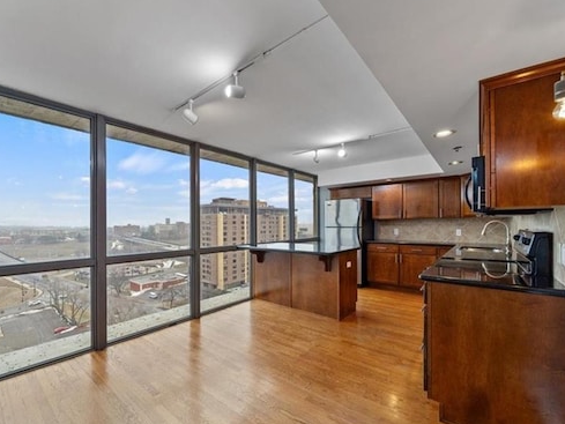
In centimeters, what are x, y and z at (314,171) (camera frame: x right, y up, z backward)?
(68, 87, -617)

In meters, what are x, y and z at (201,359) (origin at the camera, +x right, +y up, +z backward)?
(-0.78, -1.42, -2.56)

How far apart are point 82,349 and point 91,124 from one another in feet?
7.63

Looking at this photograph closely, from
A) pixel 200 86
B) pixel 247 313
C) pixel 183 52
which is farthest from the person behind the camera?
pixel 247 313

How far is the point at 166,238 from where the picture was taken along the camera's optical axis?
11.6 feet

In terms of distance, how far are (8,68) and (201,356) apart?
2857 mm

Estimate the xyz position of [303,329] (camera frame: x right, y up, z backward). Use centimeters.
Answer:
(24, -143, -333)

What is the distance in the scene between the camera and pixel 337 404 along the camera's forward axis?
1956 millimetres

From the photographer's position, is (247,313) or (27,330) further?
(247,313)

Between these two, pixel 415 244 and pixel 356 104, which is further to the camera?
pixel 415 244

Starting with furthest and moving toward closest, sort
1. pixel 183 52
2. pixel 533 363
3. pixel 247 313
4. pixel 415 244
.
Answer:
pixel 415 244 → pixel 247 313 → pixel 183 52 → pixel 533 363

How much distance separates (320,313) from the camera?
387cm

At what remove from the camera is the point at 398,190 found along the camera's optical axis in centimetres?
560

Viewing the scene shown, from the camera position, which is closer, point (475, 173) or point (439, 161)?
point (475, 173)

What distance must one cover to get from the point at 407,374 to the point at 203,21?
2.98 metres

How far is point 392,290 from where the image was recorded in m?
5.34

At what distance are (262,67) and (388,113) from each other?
1557 mm

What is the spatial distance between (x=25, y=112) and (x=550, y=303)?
4.16 meters

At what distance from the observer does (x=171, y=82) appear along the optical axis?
88.7 inches

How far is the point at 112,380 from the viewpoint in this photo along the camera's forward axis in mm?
2180

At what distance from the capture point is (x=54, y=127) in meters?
2.65

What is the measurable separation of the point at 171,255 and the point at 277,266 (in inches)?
65.8

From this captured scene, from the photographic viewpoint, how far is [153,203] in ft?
11.3
